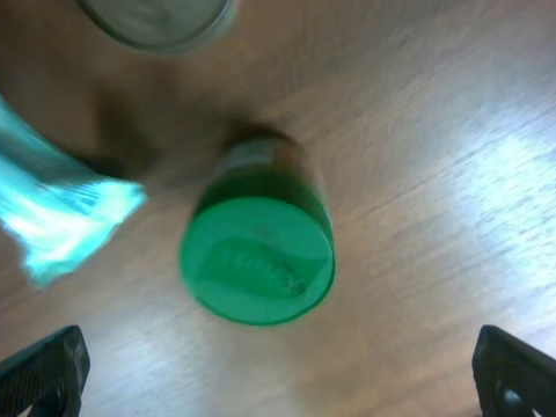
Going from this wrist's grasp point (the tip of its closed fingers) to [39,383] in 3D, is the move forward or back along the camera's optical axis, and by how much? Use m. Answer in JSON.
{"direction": "back", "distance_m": 0.018}

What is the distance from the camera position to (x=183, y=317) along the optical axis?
11.05 inches

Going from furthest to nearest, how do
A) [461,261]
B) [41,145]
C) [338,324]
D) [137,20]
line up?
[338,324] → [461,261] → [41,145] → [137,20]

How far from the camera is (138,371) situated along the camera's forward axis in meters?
0.309

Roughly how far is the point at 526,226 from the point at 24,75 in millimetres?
310

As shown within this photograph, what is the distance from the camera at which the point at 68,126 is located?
0.216m

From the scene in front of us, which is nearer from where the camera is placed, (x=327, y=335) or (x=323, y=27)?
(x=323, y=27)

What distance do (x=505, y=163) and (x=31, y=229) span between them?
0.266 m

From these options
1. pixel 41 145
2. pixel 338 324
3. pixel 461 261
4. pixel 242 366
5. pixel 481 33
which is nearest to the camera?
pixel 481 33

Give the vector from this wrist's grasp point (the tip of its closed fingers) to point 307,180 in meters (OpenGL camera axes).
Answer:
(0.013, 0.048, -0.088)

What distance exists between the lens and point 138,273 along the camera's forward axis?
0.263 metres

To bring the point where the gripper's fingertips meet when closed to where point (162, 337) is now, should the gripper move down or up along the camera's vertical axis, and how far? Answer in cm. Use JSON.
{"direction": "down", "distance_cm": 6.5}

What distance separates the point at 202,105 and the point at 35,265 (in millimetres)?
132

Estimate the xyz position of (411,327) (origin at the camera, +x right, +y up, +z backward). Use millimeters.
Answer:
(100, -89, -279)

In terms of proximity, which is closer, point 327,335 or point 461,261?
point 461,261

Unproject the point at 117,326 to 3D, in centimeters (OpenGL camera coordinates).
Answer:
(-12.2, -8.9, -28.6)

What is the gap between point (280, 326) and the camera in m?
0.282

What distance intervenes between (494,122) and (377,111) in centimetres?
6.7

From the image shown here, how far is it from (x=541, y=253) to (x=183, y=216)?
0.237m

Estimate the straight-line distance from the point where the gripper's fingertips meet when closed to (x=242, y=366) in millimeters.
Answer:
230

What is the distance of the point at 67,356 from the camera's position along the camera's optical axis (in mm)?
87

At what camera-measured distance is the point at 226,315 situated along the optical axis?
0.549 ft

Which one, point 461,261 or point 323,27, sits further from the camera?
point 461,261

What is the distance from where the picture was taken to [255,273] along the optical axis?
15.6 centimetres

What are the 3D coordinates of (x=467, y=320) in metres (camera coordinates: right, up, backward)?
(0.140, -0.083, -0.274)

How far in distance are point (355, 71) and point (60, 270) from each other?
20.2 centimetres

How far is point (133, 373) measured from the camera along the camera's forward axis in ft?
1.020
